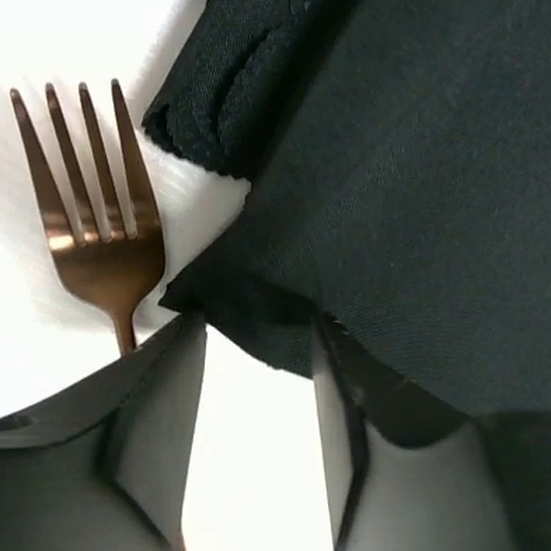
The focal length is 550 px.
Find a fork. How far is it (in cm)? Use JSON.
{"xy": [110, 264], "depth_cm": 13.4}
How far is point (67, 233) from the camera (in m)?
0.13
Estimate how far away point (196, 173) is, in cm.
13.1
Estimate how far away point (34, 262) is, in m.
0.13
